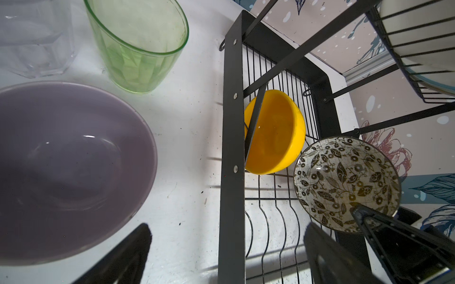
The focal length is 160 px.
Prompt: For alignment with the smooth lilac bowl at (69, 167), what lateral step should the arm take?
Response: left by 143 mm

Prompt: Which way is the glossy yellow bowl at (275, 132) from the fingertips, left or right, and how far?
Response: right by 74 mm

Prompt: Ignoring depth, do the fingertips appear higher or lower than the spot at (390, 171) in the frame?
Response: lower

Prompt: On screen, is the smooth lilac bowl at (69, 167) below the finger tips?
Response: no

